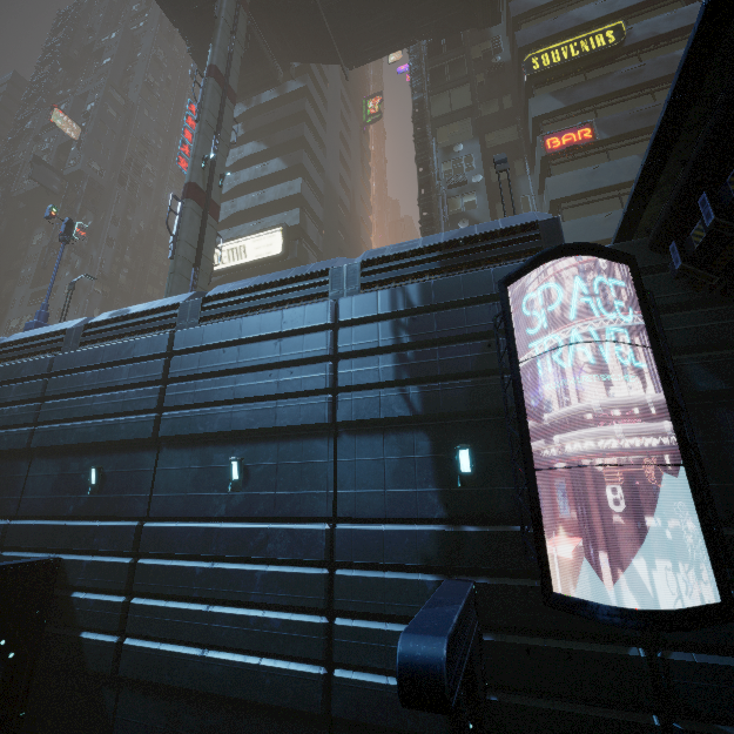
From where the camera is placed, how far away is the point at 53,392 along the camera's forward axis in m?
14.0

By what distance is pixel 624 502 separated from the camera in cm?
716

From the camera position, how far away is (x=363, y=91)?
52.2 metres

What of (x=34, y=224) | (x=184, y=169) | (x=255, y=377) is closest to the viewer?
(x=255, y=377)

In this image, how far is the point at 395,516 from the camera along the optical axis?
8.57 m

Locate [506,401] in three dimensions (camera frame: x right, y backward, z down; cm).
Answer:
(307, -824, 75)

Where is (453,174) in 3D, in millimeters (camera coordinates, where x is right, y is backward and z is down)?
(5667, -24439, -12551)

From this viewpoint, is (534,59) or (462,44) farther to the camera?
(462,44)

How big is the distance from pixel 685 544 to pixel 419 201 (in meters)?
24.7

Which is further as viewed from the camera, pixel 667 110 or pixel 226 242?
pixel 226 242

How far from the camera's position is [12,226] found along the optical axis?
48.9 metres

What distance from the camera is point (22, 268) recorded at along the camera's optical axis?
4660cm

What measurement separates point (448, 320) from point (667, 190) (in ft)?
16.2

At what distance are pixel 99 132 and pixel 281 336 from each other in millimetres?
53104

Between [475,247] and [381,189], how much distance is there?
222ft

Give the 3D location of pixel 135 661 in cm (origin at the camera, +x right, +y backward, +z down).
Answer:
(-583, -952, 743)

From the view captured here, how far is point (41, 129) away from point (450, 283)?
67650mm

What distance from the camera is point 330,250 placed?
3379 cm

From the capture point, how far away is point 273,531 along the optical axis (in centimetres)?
928

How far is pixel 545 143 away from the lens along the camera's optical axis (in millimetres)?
20843

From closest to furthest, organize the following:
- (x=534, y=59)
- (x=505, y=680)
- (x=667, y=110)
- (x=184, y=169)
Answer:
(x=667, y=110)
(x=505, y=680)
(x=534, y=59)
(x=184, y=169)

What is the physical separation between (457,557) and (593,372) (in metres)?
4.84

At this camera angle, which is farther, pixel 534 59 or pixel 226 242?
pixel 226 242
